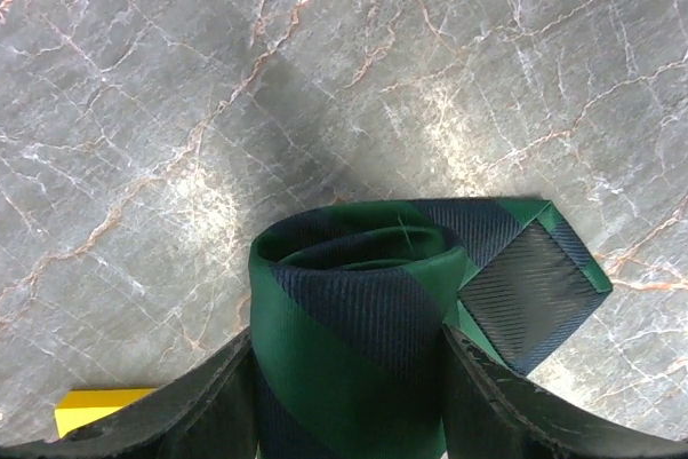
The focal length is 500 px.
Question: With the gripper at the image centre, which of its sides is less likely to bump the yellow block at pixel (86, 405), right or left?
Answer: Right

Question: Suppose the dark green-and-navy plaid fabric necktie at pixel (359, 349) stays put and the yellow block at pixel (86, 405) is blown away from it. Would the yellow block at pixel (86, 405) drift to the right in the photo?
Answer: No

